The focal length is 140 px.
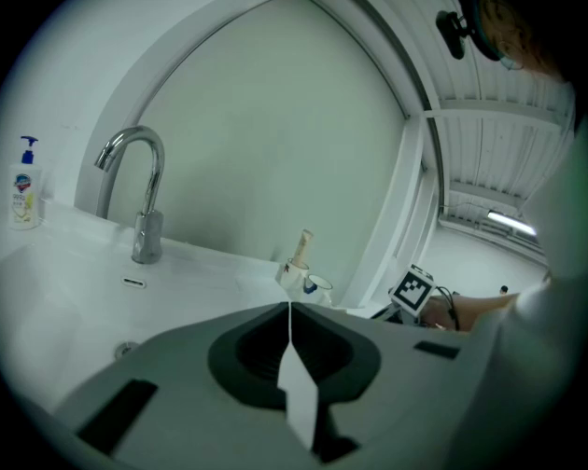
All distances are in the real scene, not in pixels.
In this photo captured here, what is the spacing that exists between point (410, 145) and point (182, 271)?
1.811m

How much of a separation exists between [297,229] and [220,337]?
63.4 cm

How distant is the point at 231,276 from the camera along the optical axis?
37.0cm

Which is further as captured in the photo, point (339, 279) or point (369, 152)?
point (339, 279)

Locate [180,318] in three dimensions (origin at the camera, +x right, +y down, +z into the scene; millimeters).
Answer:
(-240, 179, 223)

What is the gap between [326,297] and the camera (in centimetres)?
34.9

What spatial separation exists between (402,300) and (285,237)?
521mm

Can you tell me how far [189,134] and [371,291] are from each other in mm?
1533

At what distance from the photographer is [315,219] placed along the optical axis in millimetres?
723

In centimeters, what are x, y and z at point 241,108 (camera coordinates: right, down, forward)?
(-18.7, -45.6, 38.5)

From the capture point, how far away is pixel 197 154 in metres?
0.368

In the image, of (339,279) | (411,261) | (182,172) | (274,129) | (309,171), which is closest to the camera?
(182,172)

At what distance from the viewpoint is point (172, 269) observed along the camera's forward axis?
0.848 ft

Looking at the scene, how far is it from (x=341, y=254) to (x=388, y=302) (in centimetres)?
156.9

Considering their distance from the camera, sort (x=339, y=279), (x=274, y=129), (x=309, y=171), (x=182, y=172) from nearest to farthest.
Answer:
1. (x=182, y=172)
2. (x=274, y=129)
3. (x=309, y=171)
4. (x=339, y=279)

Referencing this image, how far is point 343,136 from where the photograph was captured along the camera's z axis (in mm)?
660

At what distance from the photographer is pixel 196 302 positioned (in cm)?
25.9

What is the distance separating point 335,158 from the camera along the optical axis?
2.221ft

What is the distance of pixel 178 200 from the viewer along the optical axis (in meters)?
0.378

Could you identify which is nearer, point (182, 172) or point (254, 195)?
point (182, 172)

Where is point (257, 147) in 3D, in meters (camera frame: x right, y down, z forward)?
(-0.137, -0.327, 0.467)

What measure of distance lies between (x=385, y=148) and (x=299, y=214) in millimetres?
974

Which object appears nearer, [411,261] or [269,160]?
[269,160]
